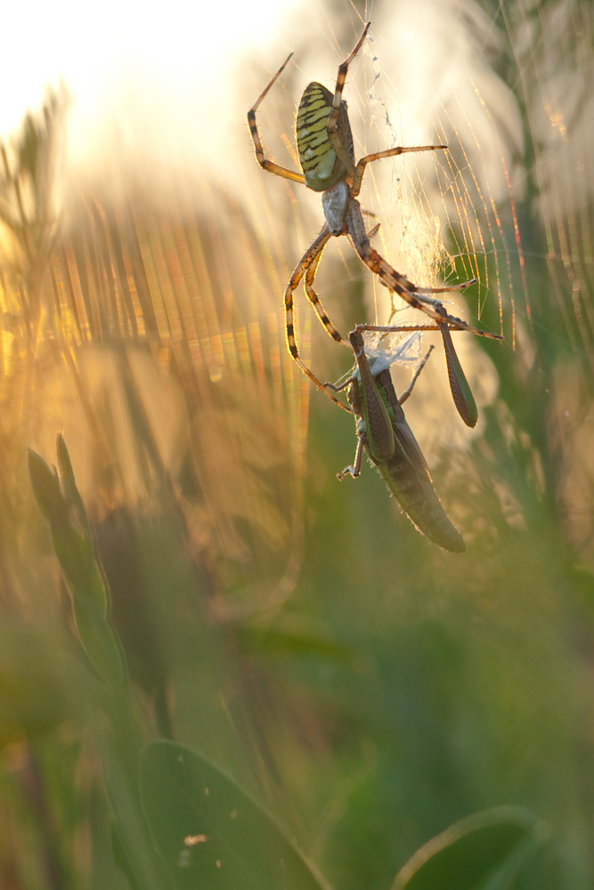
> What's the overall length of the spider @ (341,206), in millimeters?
44 mm end to end.
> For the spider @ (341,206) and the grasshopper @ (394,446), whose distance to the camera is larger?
That would be the spider.
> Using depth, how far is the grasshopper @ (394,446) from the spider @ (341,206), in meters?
roughly 0.044 m
